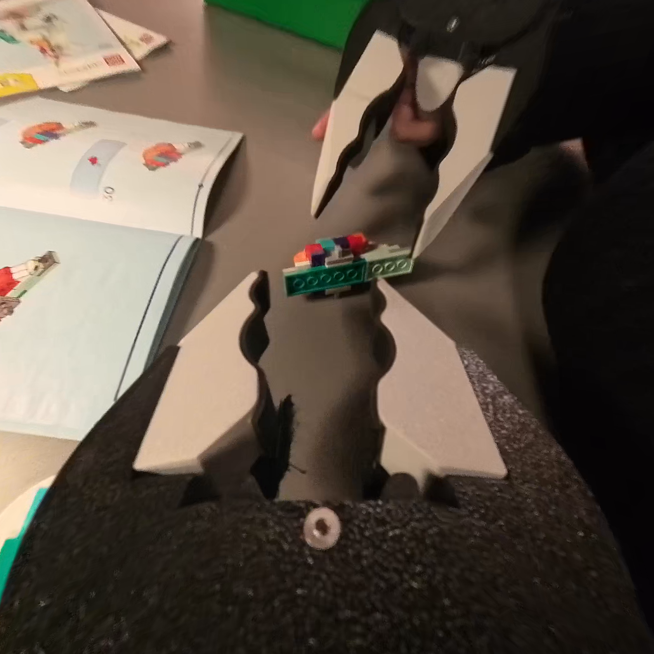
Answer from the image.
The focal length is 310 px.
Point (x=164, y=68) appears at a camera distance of 28.9 centimeters.
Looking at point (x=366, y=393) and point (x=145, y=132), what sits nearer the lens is point (x=366, y=393).
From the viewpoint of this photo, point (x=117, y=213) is 19.7 centimeters away.
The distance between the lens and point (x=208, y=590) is 4.5 centimeters.
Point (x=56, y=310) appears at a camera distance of 16.1 centimeters.
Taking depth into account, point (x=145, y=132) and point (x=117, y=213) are 8.4 centimeters apart.
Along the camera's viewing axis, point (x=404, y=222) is 23.7 centimeters out.
